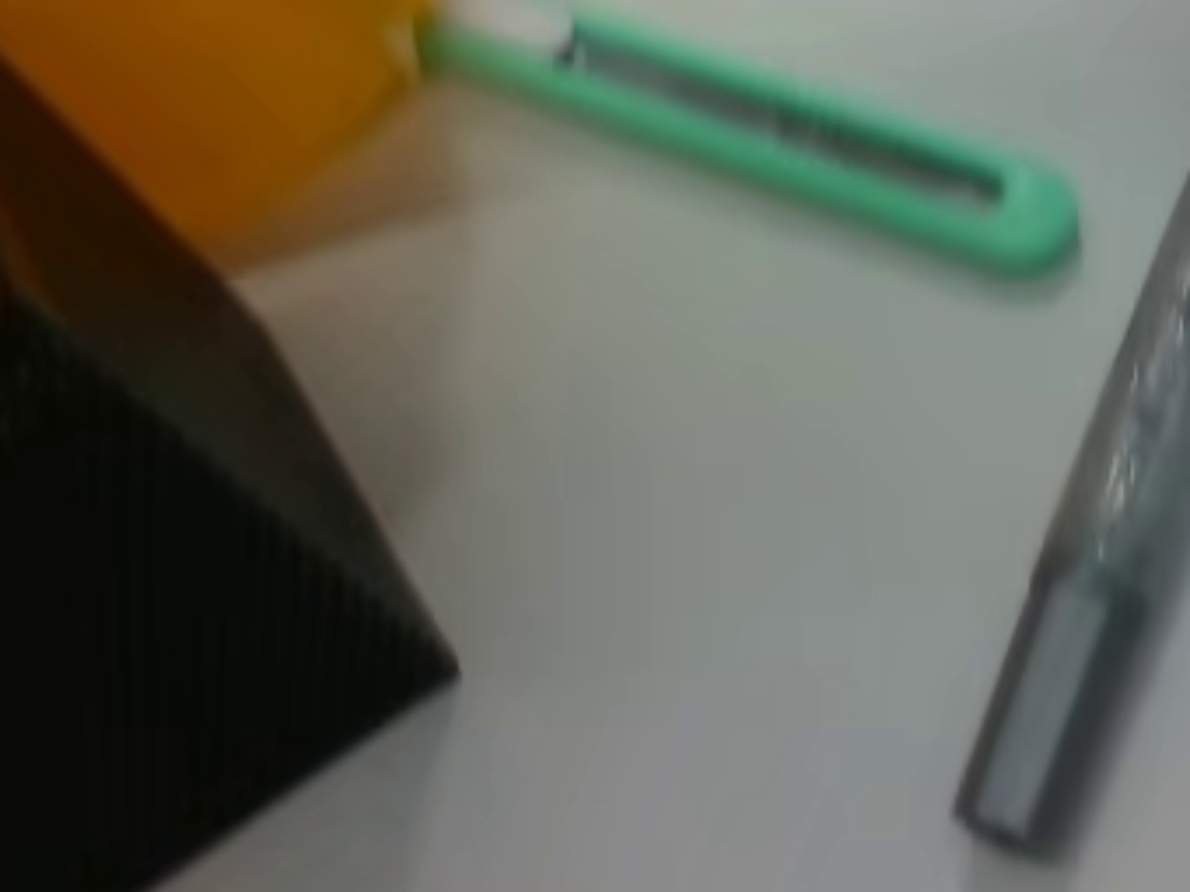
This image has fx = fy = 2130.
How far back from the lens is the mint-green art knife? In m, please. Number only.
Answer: 0.286
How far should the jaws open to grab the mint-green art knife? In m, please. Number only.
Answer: 0.016
